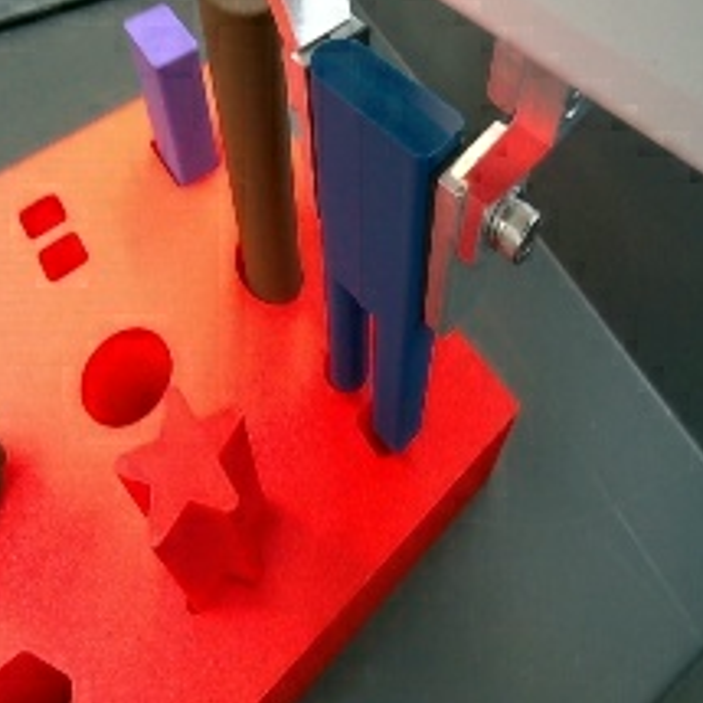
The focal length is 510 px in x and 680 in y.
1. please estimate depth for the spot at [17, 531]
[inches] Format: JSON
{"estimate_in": 7.1}
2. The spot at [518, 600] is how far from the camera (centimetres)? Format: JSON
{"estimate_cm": 22.0}
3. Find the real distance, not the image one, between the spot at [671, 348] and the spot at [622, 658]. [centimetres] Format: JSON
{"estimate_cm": 11.8}
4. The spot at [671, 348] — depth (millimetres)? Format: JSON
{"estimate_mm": 253}
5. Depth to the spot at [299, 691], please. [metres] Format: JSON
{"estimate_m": 0.194}
